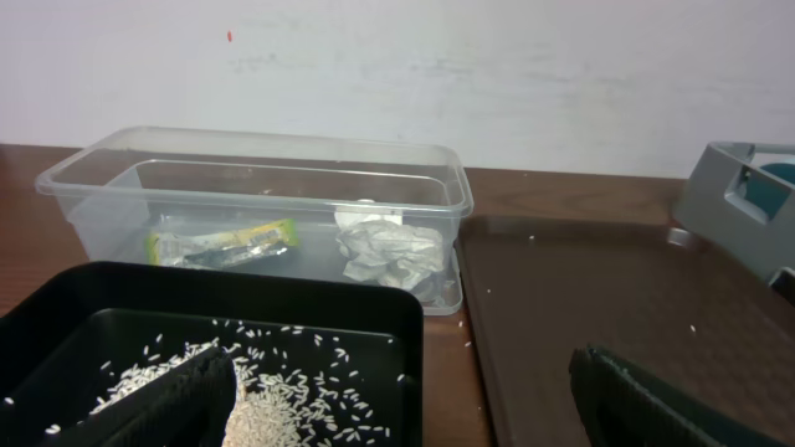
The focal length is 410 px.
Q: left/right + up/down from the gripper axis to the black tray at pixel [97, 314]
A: To line the gripper up with the black tray at pixel [97, 314] in its own frame, it should move 23.8cm left and 13.0cm down.
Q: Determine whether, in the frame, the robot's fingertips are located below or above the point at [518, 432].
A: The robot's fingertips appear above the point at [518, 432] in the frame.
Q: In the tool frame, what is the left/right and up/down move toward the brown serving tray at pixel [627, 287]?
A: The sideways and vertical offset from the gripper's axis to the brown serving tray at pixel [627, 287] is 22.2cm right and 15.6cm down.
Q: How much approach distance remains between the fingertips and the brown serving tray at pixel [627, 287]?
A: Estimated 25.4cm.
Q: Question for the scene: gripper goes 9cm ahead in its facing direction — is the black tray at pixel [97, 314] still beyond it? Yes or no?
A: Yes.
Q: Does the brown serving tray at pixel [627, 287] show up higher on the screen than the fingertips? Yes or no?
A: Yes.
